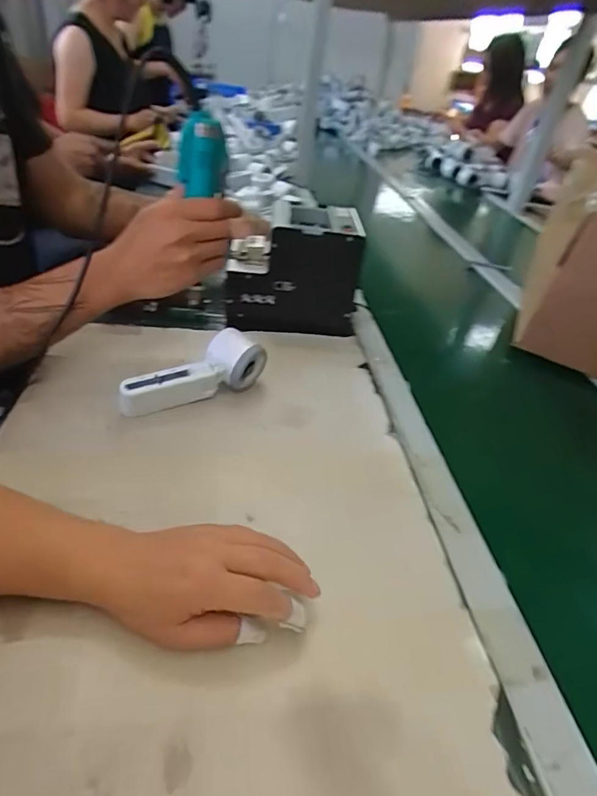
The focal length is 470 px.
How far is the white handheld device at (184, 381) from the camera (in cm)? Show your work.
Edges: (124, 415), (261, 346)
Actual size ≈ 17.1 cm
Size in the image = sqrt((261 - 124)^2 + (415 - 346)^2) = 153 px
Depth = focal length * actual size / size in the image = 470 * 17.1 / 153 = 52.5 cm
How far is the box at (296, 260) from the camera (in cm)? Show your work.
Edges: (227, 266), (361, 266)
Actual size ≈ 20.2 cm
Size in the image = 361 - 227 = 134 px
Depth = focal length * actual size / size in the image = 470 * 20.2 / 134 = 70.9 cm
